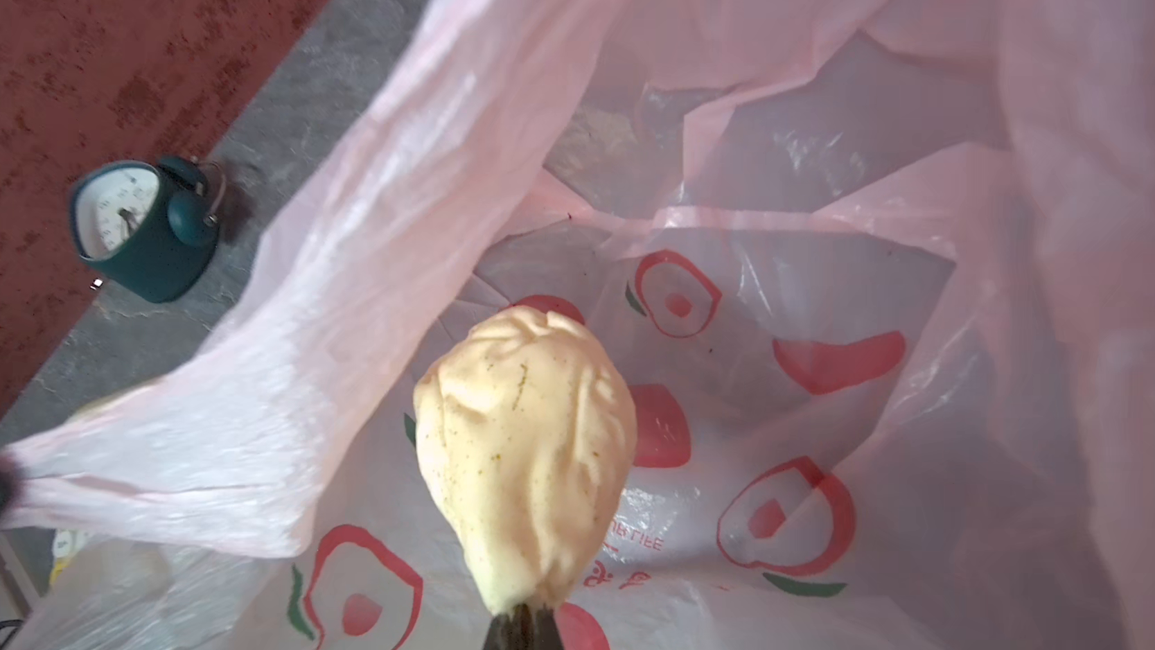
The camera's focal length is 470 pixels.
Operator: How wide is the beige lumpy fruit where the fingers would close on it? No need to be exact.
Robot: Around 5 centimetres.
